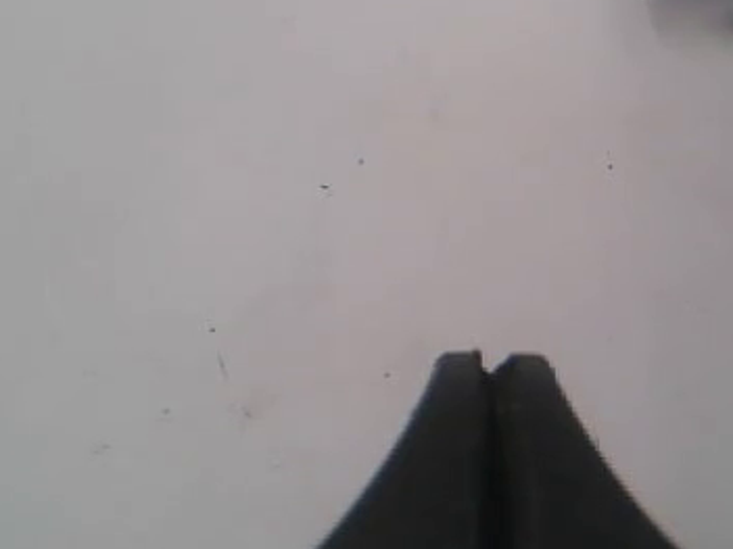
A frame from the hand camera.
point 255,332 observed depth - 28.2 cm
point 209,163 distance from lens - 33.0 cm
point-to-point distance point 226,339–point 698,282 - 12.9 cm
3D dist point 255,332 to point 387,347 - 3.5 cm
real distance point 209,163 to point 276,406 - 9.7 cm
point 698,282 range from camera - 28.0 cm
point 226,339 observed depth - 28.1 cm
